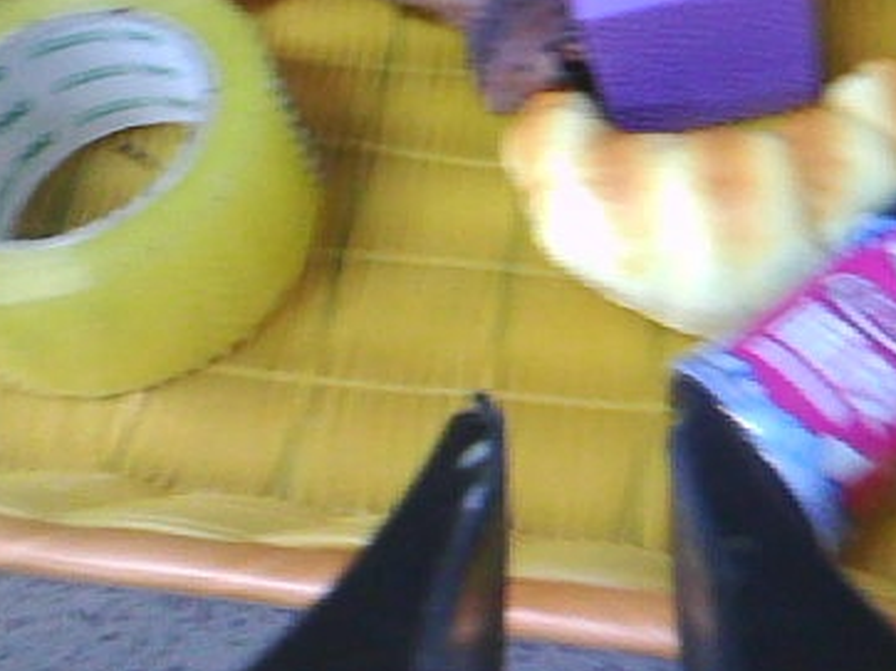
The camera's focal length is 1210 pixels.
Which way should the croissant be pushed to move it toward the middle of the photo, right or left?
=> left
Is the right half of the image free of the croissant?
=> no
